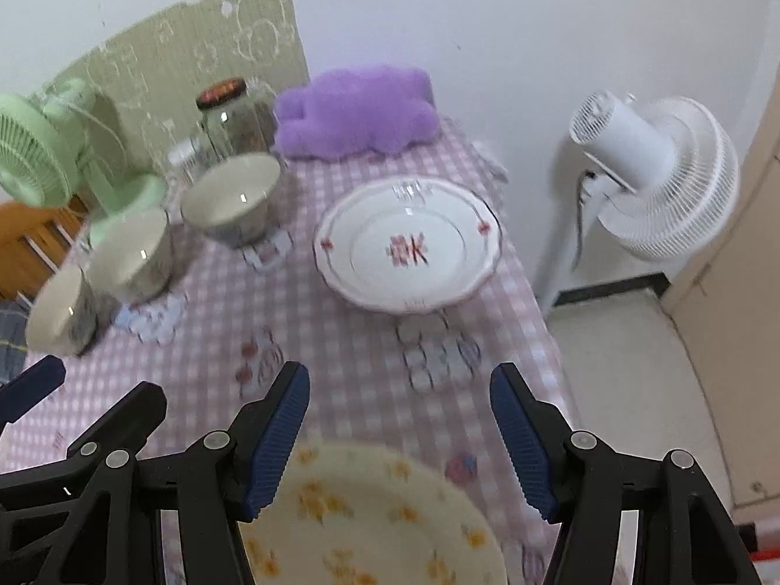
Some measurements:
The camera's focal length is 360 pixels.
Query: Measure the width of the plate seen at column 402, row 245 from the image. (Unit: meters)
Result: 0.173 meters.
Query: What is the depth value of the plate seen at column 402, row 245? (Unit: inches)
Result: 14.2 inches.
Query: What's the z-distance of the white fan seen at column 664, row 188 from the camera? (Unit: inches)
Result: 15.9 inches.
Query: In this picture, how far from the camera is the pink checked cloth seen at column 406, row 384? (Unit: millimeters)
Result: 277 millimeters.
